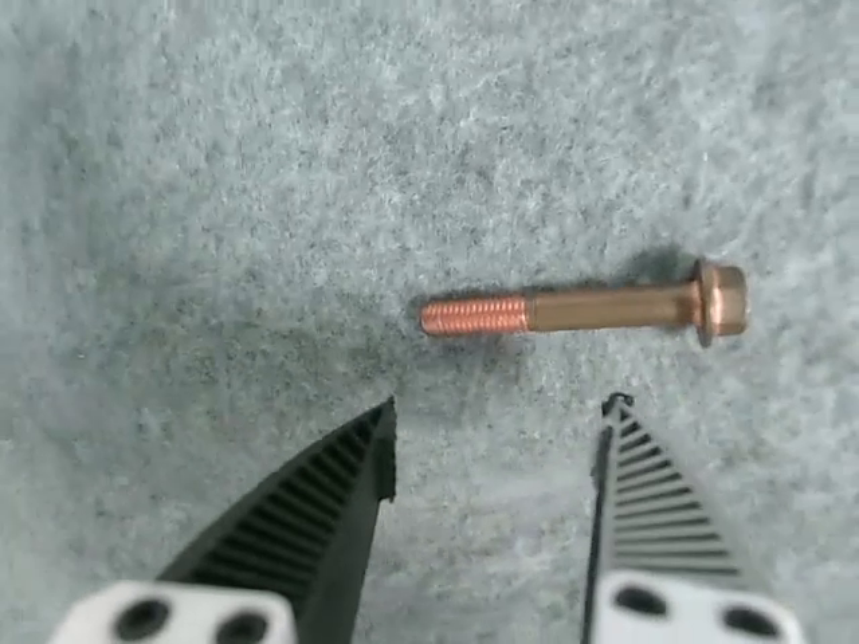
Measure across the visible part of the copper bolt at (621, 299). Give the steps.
True size ~ 6.0 cm
Opposite edges: (480, 295), (747, 303)
Size in the image = sqrt((747 - 480)**2 + (303 - 295)**2) = 267 px
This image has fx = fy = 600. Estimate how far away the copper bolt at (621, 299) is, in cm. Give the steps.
Distance from the camera = focal length * true size / size in the image = 600 * 6.0 / 267 = 13.5 cm
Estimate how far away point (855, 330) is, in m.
0.135
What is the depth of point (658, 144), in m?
0.139
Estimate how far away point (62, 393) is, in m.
0.193
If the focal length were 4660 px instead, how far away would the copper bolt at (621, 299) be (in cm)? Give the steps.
Distance from the camera = focal length * true size / size in the image = 4660 * 6.0 / 267 = 104.7 cm
